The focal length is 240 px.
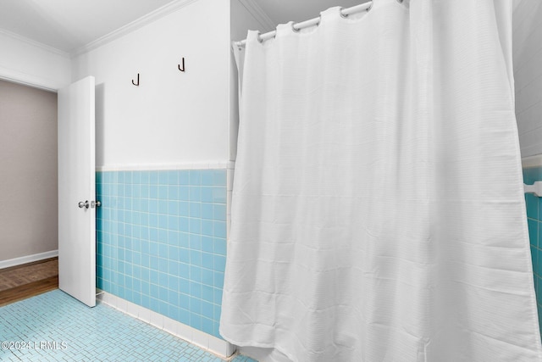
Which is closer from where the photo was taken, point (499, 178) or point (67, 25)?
point (499, 178)

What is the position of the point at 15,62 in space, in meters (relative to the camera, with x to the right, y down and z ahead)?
(-2.07, -0.96, 1.94)

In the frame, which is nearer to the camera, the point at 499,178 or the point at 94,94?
the point at 499,178

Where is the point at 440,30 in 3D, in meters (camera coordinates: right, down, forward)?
(0.67, -0.60, 0.95)

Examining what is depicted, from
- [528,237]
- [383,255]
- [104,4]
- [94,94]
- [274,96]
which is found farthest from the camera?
[94,94]

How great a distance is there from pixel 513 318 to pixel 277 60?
1406 mm

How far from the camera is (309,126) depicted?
119cm

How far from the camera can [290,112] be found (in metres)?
1.24

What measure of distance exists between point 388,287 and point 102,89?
2.48 m

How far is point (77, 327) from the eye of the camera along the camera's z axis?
5.41ft

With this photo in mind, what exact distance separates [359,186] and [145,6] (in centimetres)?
181

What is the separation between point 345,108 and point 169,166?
117 cm

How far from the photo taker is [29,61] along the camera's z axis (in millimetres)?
2016

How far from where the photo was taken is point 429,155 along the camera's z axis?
0.90m

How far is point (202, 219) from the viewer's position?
1.49 metres

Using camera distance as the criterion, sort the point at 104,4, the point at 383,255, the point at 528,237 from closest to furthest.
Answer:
the point at 528,237, the point at 383,255, the point at 104,4

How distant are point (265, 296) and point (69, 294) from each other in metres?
1.96

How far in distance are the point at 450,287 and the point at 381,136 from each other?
0.65 m

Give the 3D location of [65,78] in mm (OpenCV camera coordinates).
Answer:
(-1936, -966, 2258)

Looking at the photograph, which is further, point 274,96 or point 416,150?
point 274,96

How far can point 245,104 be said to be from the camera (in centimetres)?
129

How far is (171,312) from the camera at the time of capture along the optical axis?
1.62m

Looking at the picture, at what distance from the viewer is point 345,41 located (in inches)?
44.1
